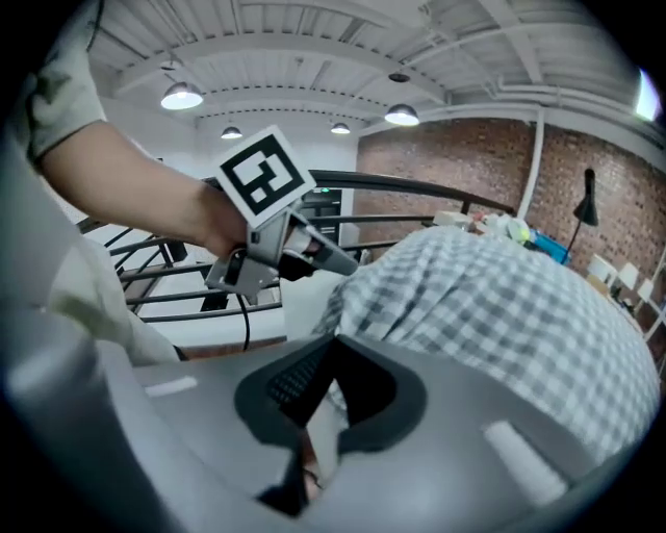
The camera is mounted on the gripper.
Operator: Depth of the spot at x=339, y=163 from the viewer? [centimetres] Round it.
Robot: roughly 557 centimetres
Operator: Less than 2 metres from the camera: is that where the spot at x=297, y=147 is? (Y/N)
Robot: N
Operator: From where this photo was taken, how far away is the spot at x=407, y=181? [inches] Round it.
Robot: roughly 30 inches
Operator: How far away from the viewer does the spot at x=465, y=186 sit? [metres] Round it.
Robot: roughly 2.21 metres
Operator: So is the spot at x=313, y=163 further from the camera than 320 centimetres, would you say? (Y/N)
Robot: Y
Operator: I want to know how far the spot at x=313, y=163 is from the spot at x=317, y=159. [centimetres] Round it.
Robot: roughly 22 centimetres
